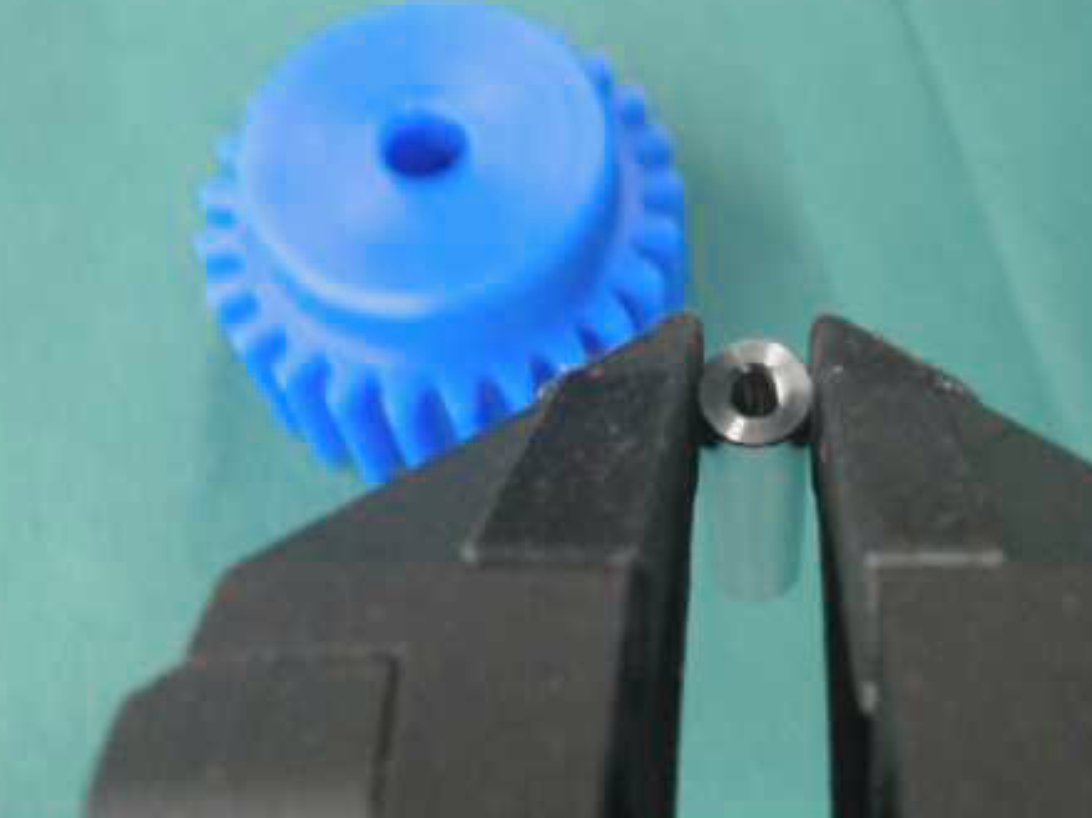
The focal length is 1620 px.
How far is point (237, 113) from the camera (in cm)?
31.3
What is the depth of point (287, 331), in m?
0.255
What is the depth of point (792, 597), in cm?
26.2
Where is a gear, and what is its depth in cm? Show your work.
Location: (446, 202)
Edges: (231, 344), (628, 87)
Span in the image = sqrt((628 - 231)^2 + (344 - 87)^2) = 473 px
True span: about 7.9 cm
Depth = focal length * true span / span in the image = 1620 * 7.9 / 473 = 27.1 cm
